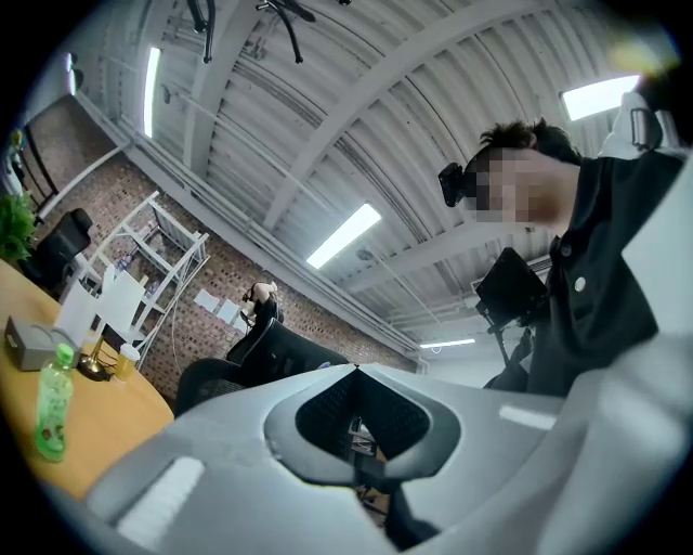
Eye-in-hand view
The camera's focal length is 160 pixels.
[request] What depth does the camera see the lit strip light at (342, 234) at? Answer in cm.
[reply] 157.1 cm
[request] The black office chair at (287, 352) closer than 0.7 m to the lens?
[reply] yes
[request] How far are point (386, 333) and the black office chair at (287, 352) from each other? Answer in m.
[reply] 3.483 m
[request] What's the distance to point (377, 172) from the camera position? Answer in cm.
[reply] 152.2 cm
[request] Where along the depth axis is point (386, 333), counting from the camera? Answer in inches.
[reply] 139.6 in
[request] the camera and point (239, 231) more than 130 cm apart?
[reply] yes
